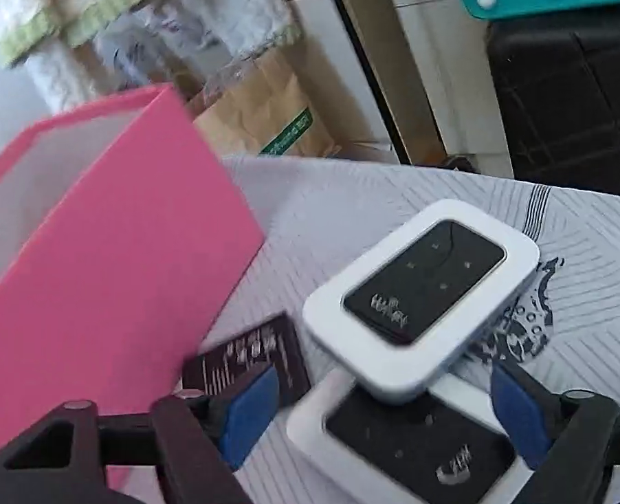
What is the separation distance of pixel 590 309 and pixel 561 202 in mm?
61

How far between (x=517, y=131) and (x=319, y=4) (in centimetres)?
61.7

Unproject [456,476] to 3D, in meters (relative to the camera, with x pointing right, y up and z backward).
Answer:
(0.047, -0.075, -0.153)

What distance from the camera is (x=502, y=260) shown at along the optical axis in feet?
0.666

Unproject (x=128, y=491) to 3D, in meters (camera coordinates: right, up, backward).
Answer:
(-0.088, -0.111, -0.211)

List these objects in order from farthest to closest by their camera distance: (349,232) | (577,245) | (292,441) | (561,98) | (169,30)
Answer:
1. (169,30)
2. (561,98)
3. (349,232)
4. (577,245)
5. (292,441)

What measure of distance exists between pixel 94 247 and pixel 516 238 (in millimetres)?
187

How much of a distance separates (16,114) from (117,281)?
4.538 ft

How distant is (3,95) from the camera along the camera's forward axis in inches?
49.01

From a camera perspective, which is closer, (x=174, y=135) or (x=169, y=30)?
(x=174, y=135)

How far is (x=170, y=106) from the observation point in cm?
24.2

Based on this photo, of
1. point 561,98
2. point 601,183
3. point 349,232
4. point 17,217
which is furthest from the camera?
point 601,183

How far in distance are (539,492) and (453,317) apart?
130 mm

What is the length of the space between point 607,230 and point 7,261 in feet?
1.358

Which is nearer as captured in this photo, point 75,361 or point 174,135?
point 75,361

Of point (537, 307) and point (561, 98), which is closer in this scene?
point (537, 307)

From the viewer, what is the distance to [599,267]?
0.643ft

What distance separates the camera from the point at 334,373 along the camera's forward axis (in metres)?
0.202

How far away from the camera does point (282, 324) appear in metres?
0.245

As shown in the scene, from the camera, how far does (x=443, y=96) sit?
3.372 ft

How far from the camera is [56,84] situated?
33.58 inches

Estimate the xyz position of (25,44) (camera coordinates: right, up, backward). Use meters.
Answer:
(-0.498, 0.349, -0.727)

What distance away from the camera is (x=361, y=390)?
0.627 ft
